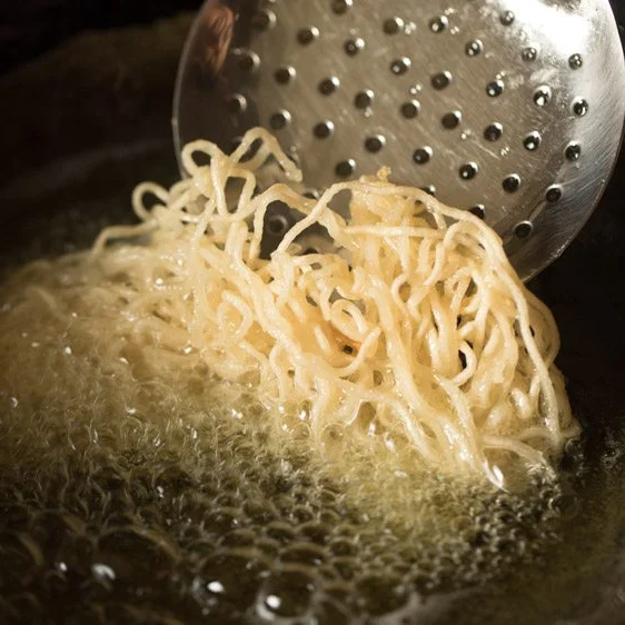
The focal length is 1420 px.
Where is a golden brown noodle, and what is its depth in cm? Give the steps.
Pixel: (338, 311)
Edge pixels: (107, 231), (565, 396)
Size in pixels = sqrt((565 - 107)^2 + (396 - 231)^2) = 487 px
True size: about 12.0 cm
Depth = focal length * true size / size in pixels = 1420 * 12.0 / 487 = 35.0 cm
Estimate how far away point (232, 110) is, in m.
0.388
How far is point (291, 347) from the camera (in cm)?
34.6
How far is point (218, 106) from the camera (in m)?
0.390
